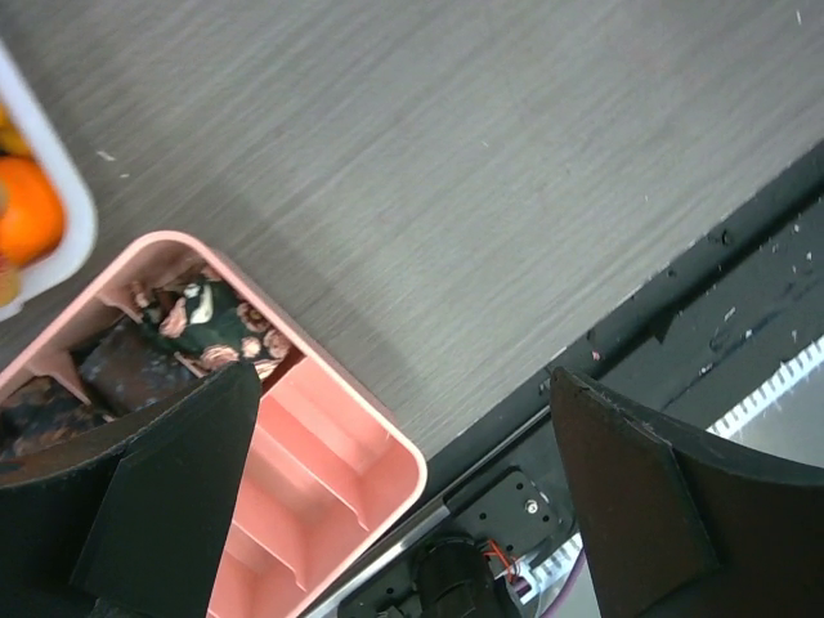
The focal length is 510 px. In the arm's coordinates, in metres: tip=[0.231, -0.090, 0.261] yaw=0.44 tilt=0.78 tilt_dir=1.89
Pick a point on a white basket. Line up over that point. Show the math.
White basket: pixel (67, 258)
Spot straight below the gripper: (367, 301)
Gap right in the picture ≈ -0.161 m
Gap up in the picture ≈ 0.034 m
Picture right, in the arm's axes = (cos(yaw), sin(yaw)) = (cos(0.44), sin(0.44)) = (0.905, 0.426)
Picture up, in the arm's axes = (-sin(yaw), cos(yaw)) = (-0.426, 0.905)
Move = gap right × picture right + gap up × picture up = -0.161 × (0.905, 0.426) + 0.034 × (-0.426, 0.905) = (-0.160, -0.038) m
Goal = tip + move = (0.231, -0.090) + (-0.160, -0.038) = (0.071, -0.128) m
Distance to move = √((-0.160)² + (-0.038)²) = 0.164 m
Lined up before the move (within 0.02 m)? 0.164 ≥ 0.02, so no
